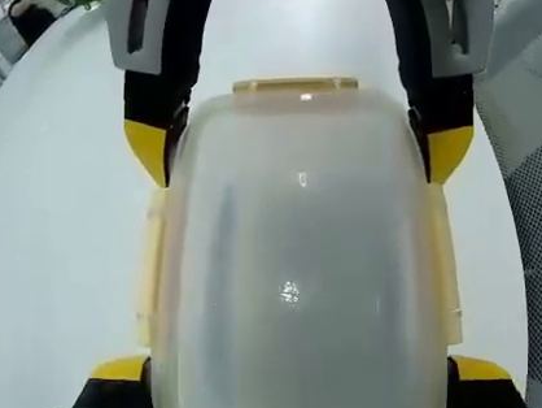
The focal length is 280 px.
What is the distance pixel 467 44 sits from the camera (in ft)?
0.23

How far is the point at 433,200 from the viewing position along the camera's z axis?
0.438 feet

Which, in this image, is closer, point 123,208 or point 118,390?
point 118,390

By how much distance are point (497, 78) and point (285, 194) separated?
261 millimetres

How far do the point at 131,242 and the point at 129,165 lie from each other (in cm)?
7.1

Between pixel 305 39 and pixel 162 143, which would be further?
pixel 305 39

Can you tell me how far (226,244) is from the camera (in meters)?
0.15

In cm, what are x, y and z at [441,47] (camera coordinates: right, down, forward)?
(6.1, -6.2, 7.6)

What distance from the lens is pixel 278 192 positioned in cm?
15.3

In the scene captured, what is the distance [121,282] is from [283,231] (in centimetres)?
12.9

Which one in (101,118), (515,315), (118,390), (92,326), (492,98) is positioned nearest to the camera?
(118,390)

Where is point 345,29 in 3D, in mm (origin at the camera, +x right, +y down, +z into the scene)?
(77, -206, 266)

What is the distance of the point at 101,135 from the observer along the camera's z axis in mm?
243

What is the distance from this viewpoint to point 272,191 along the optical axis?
0.15m

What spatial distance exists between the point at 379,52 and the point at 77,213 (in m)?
0.33

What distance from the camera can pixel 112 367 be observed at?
0.08 m

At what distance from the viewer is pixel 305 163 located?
0.515ft
